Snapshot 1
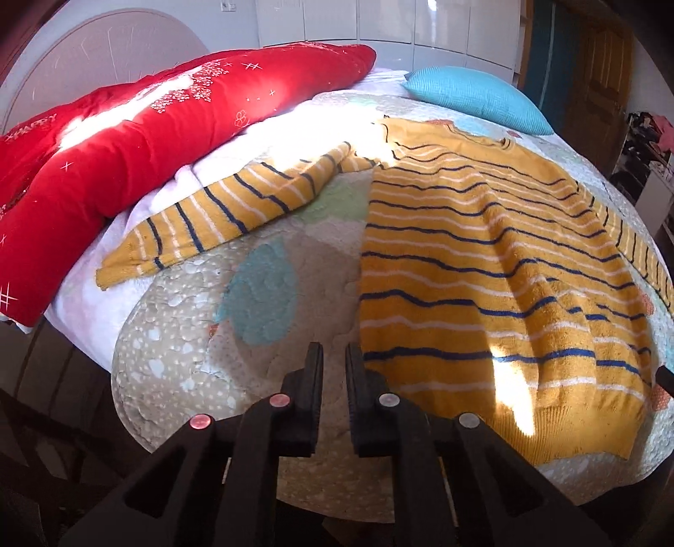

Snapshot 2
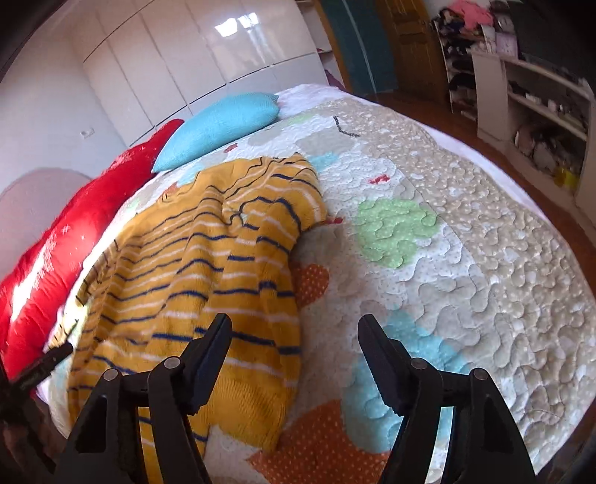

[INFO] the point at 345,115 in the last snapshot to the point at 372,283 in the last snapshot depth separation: 22.6 cm.
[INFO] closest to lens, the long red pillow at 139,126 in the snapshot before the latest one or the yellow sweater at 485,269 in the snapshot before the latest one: The yellow sweater.
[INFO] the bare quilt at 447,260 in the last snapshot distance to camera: 15.2 cm.
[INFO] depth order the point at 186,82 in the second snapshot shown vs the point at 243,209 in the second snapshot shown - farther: The point at 186,82 in the second snapshot shown.
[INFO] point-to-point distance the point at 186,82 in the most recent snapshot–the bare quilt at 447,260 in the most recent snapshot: 233.9 cm.
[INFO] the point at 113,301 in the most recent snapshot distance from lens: 26.5 cm.
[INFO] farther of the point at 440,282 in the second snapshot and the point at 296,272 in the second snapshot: The point at 296,272 in the second snapshot.
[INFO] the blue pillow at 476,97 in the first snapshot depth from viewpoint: 45.3 cm.
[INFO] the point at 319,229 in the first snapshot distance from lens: 23.1 cm.
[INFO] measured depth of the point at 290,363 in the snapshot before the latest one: 14.9 cm.
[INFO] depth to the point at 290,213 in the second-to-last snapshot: 24.5 cm.
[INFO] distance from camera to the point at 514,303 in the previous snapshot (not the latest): 16.7 cm.
